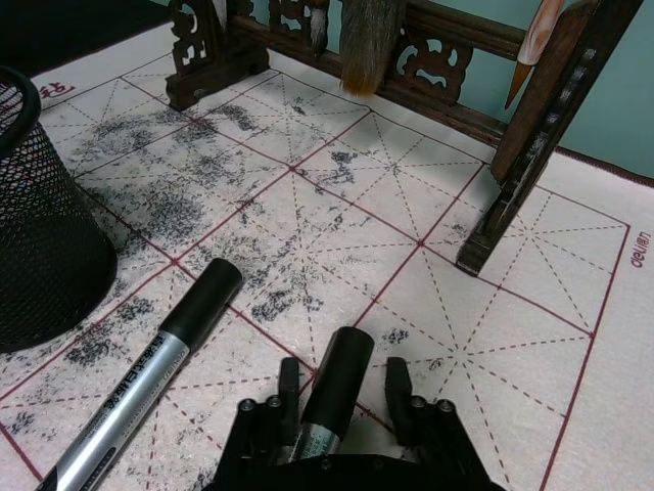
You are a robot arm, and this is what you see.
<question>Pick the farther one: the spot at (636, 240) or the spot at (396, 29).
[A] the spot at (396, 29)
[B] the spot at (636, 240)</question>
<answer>B</answer>
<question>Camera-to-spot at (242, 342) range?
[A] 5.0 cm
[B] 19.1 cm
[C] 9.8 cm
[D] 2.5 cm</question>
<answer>B</answer>
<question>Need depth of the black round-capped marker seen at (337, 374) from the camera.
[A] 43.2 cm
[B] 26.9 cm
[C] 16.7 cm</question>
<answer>C</answer>
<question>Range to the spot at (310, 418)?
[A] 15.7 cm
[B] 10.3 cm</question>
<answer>A</answer>
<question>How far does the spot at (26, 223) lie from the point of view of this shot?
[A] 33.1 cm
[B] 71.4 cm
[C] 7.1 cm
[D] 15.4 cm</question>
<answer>D</answer>
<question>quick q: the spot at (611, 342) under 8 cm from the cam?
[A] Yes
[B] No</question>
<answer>B</answer>
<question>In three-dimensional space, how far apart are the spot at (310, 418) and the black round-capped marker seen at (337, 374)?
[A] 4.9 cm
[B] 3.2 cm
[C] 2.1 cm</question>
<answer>C</answer>
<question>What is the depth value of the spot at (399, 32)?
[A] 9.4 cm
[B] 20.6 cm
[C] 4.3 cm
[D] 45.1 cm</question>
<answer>B</answer>
